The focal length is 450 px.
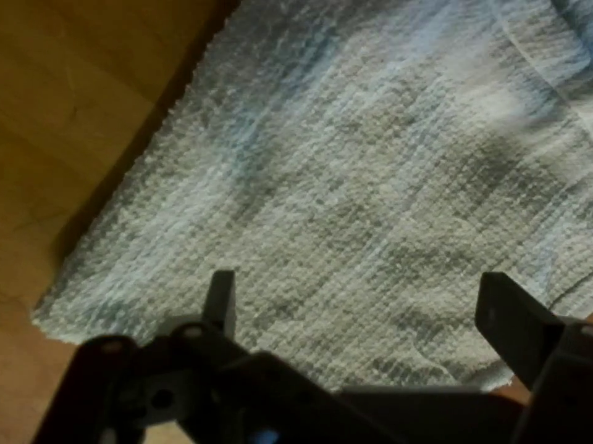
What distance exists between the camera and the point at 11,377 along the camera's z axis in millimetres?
206

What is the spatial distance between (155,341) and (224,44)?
0.341 feet

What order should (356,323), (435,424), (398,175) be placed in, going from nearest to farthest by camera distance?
1. (435,424)
2. (398,175)
3. (356,323)

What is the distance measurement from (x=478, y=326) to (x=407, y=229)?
4.6cm

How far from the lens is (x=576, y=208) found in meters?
0.19

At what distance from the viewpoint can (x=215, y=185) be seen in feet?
0.57

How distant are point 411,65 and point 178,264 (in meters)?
0.12

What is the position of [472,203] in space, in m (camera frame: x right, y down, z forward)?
(0.070, -0.007, 0.186)

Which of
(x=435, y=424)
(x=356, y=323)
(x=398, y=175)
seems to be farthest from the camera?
(x=356, y=323)

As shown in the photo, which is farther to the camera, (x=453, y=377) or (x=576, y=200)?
(x=453, y=377)

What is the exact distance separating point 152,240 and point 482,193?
13.3 centimetres

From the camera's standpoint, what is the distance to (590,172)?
18.3cm

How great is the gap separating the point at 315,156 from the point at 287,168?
0.039 feet

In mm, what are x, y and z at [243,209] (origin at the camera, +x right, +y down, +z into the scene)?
(-21, -5, 180)

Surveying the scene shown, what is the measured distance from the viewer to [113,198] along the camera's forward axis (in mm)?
175

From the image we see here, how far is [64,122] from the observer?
16.6 cm

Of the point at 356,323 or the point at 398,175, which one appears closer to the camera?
the point at 398,175

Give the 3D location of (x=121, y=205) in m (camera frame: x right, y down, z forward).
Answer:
(-0.069, -0.007, 0.174)

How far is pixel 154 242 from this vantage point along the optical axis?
180mm

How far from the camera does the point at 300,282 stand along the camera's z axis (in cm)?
19.4

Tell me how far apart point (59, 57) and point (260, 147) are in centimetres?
7.8

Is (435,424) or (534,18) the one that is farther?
(534,18)

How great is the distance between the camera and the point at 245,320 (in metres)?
0.20
